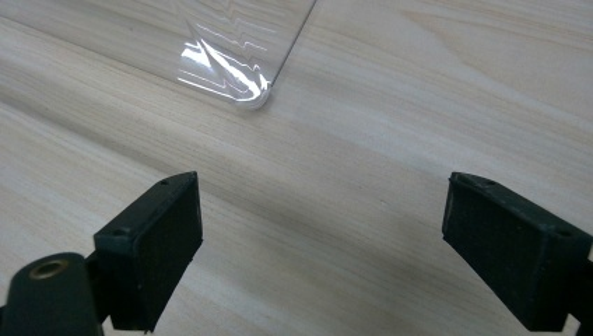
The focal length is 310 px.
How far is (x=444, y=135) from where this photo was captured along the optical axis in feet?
0.419

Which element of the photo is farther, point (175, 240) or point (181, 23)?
point (181, 23)

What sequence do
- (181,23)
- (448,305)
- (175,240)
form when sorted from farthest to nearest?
(181,23) > (448,305) > (175,240)

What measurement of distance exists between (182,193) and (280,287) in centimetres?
6.2

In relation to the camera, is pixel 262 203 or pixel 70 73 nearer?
pixel 262 203

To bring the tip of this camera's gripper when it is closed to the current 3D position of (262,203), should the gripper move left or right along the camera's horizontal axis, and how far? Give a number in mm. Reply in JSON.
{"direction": "left", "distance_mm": 23}

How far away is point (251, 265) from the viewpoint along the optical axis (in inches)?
4.84

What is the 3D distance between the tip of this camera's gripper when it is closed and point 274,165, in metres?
0.028

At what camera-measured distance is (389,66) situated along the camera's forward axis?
0.138 m

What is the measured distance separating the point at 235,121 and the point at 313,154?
0.040 meters

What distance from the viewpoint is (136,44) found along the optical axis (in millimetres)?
157

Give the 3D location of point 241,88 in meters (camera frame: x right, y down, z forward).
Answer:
(-0.026, -0.037, 0.143)

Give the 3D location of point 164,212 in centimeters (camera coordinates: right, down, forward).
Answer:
(-3.0, 1.0, 7.0)

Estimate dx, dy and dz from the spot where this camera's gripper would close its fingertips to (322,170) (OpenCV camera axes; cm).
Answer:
(0.2, -0.6, 1.7)

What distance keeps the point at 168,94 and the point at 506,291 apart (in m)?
0.150

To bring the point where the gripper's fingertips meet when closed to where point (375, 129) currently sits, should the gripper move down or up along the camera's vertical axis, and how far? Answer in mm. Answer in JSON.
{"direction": "up", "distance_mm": 23}

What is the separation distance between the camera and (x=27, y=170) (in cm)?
14.5

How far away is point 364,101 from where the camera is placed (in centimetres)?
13.5

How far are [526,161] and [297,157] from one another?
0.305ft

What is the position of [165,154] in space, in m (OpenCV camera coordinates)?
(-0.060, -0.006, 0.139)

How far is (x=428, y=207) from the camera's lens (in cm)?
12.1

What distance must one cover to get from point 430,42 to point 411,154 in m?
0.055

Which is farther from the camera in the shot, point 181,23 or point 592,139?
point 181,23

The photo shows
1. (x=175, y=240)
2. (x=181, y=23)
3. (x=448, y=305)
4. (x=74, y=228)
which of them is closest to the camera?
(x=175, y=240)

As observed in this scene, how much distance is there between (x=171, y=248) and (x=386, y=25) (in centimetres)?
13.4

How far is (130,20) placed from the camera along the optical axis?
0.529 feet

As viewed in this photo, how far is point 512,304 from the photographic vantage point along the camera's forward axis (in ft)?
0.234
